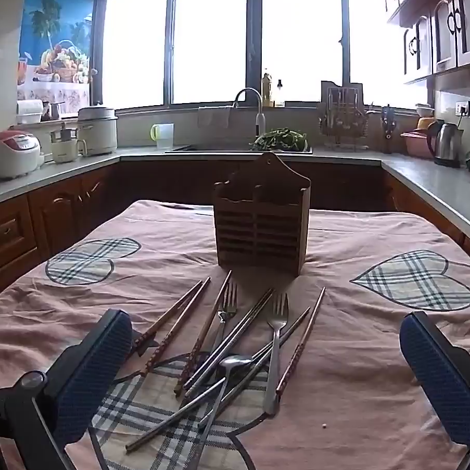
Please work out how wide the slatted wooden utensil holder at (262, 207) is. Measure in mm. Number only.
151
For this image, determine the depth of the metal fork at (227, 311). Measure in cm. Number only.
40.6
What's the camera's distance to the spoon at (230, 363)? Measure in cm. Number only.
30.6
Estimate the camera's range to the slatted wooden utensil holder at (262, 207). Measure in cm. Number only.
49.1
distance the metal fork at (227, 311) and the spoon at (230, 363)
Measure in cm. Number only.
10.4
